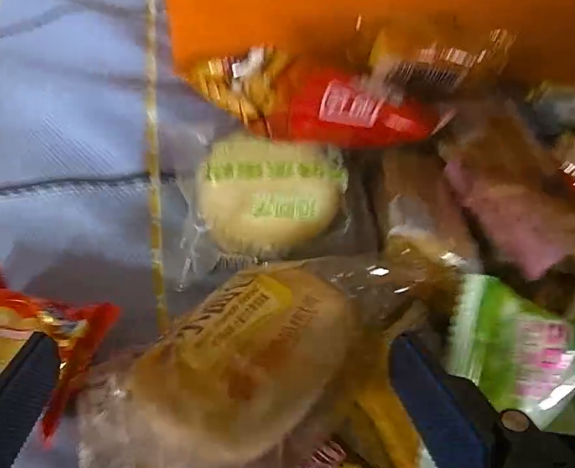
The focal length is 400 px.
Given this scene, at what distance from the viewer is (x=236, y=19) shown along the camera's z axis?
20.0 centimetres

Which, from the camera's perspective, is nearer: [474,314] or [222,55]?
[474,314]

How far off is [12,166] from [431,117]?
215 millimetres

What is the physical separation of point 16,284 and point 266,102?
0.14 meters

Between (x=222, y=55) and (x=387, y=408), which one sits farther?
(x=222, y=55)

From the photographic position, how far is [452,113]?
0.19 m

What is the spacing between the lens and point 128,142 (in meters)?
0.19

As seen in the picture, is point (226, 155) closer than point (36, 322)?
No

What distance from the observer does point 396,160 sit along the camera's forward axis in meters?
0.17

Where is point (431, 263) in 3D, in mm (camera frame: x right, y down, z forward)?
(54, 11, 143)

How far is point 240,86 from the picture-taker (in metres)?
0.16

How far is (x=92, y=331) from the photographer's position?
0.13 m

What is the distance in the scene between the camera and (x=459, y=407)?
2.98 inches

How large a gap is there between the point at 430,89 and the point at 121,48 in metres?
0.19

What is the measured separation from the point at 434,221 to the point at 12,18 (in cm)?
33.1

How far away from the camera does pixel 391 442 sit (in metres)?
0.12

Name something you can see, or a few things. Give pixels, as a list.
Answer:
- clear-wrapped golden bun (248, 369)

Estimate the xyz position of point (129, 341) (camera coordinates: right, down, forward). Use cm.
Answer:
(-6.3, 4.4, 15.0)
